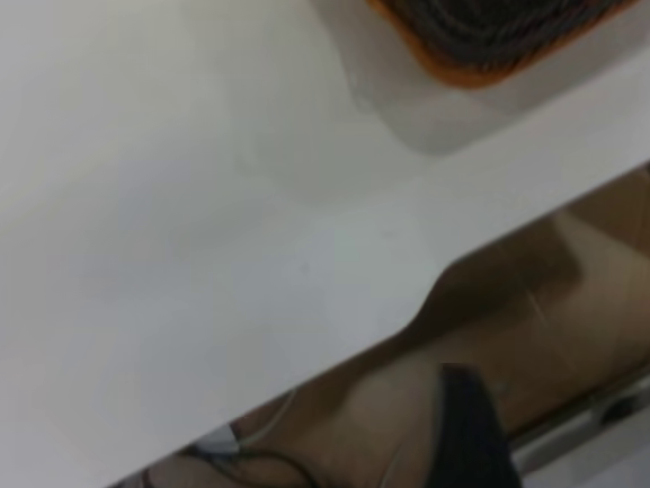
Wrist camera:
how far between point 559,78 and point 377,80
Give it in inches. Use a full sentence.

The vector from point 559,78 to point 377,80 has a length of 5.0 inches.

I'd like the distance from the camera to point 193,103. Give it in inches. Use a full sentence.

The range from the camera to point 193,103 is 19.4 inches.

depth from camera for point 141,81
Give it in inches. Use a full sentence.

The estimated depth of point 141,81 from the camera is 19.6 inches.

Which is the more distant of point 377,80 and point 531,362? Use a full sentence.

Of the pair point 377,80 and point 531,362, the one farther out is point 531,362.

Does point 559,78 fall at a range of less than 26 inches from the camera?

Yep.

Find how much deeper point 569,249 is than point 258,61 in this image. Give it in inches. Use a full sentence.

The difference in camera distance, point 569,249 minus point 258,61, is 26.9 inches.

